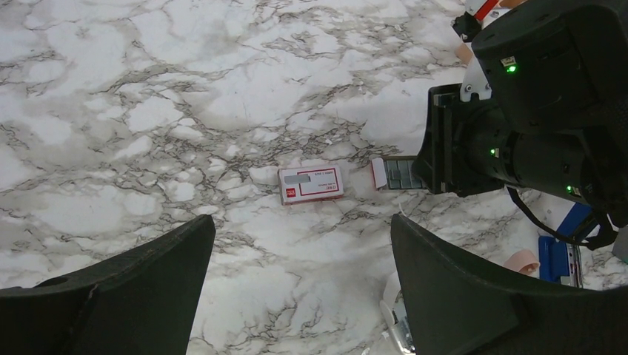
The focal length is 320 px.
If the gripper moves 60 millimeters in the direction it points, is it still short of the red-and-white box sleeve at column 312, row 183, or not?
yes
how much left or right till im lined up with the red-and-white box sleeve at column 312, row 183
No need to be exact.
3 millimeters right
